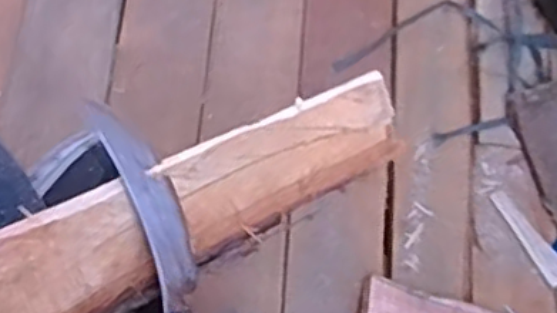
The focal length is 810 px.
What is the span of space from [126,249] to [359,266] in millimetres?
345

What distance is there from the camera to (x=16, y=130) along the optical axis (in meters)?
0.712

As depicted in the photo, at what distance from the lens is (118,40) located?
77.1 cm

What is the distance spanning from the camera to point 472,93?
80.2 cm

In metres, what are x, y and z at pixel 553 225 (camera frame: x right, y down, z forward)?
(0.238, 0.063, 0.745)

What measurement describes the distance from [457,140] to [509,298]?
15.5 centimetres

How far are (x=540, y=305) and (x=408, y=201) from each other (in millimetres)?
140

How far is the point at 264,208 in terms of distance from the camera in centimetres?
42.8

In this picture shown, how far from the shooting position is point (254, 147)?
0.411m

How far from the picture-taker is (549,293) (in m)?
0.718

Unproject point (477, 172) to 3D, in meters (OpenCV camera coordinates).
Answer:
(0.178, 0.017, 0.766)

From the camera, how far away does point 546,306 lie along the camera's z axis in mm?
711

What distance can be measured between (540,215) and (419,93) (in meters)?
0.155

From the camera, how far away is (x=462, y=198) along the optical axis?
75.2 centimetres

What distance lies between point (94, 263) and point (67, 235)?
0.072 ft

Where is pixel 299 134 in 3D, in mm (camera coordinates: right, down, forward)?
(10, -11, 420)

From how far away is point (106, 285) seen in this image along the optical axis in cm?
40.4

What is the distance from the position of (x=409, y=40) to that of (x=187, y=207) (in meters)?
0.464
